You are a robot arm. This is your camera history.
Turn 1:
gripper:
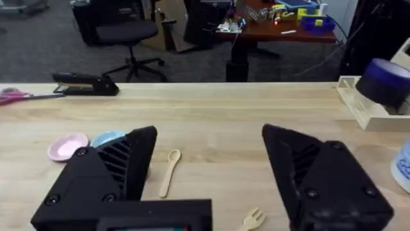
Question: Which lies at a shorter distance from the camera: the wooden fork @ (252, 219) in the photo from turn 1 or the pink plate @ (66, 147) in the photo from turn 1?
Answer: the wooden fork

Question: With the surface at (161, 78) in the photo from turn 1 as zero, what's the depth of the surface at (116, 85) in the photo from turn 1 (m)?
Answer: -1.789 m

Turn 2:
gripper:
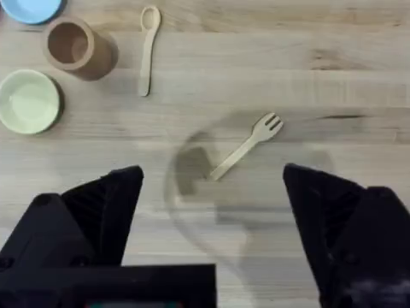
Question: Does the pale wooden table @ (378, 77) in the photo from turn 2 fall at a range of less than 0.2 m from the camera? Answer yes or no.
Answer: no

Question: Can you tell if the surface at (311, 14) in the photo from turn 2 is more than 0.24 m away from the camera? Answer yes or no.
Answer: yes

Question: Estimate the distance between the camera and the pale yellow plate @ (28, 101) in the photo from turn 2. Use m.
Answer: 0.394 m

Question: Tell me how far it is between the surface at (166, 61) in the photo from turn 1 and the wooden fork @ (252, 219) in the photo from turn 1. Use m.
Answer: 2.644 m

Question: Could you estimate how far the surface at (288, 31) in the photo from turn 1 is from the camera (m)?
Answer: 1.355 m

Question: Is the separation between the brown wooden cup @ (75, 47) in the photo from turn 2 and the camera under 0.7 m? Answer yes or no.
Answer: yes

